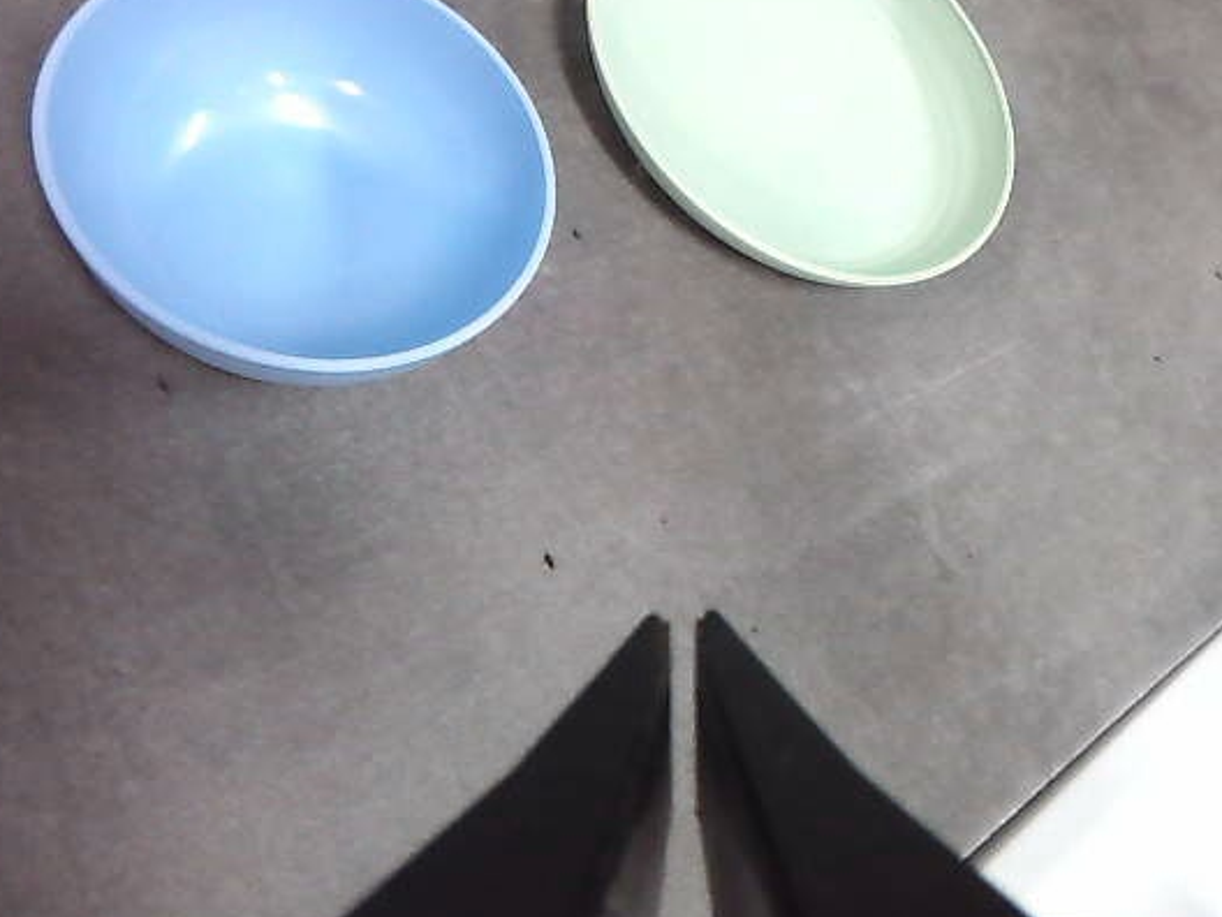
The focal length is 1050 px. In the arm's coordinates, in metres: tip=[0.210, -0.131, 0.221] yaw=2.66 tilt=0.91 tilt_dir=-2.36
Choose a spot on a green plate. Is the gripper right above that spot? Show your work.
Green plate: at (804, 89)
Going straight down, the gripper lands at: (422, 829)
Error right in the picture: about 0.125 m
Error up in the picture: about 0.299 m
Picture right, in the arm's axes = (cos(yaw), sin(yaw)) = (cos(2.66), sin(2.66)) = (-0.886, 0.463)
Picture up, in the arm's axes = (-sin(yaw), cos(yaw)) = (-0.463, -0.886)
Move = error right * picture right + error up * picture up = 0.125 * (-0.886, 0.463) + 0.299 * (-0.463, -0.886) = (-0.249, -0.207) m
Target = tip + move = (0.210, -0.131) + (-0.249, -0.207) = (-0.039, -0.338) m
Length of the move = sqrt((-0.249)^2 + (-0.207)^2) = 0.324 m
Lined up (within 0.02 m)? 0.324 >= 0.02, so no
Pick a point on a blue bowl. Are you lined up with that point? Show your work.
Blue bowl: at (295, 165)
Going straight down, the gripper lands at: (422, 829)
Error right in the picture: about -0.066 m
Error up in the picture: about 0.189 m
Picture right, in the arm's axes = (cos(yaw), sin(yaw)) = (cos(2.66), sin(2.66)) = (-0.886, 0.463)
Picture up, in the arm's axes = (-sin(yaw), cos(yaw)) = (-0.463, -0.886)
Move = error right * picture right + error up * picture up = -0.066 * (-0.886, 0.463) + 0.189 * (-0.463, -0.886) = (-0.029, -0.198) m
Target = tip + move = (0.210, -0.131) + (-0.029, -0.198) = (0.181, -0.329) m
Length of the move = sqrt((-0.029)^2 + (-0.198)^2) = 0.200 m
Lined up (within 0.02 m)? 0.200 >= 0.02, so no
